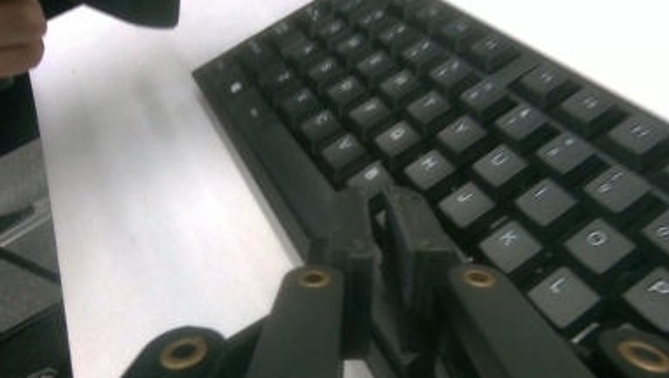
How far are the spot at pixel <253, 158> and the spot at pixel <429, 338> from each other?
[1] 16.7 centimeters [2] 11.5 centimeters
[2]
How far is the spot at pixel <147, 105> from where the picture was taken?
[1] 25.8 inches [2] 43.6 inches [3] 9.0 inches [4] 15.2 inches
[3]
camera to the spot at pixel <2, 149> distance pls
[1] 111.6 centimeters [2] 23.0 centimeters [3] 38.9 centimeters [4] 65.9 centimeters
[1]
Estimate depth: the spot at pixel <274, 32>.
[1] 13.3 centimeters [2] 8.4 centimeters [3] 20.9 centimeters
[3]
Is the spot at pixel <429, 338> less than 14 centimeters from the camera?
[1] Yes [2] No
[1]
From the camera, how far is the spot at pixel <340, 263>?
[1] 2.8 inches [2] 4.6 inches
[1]
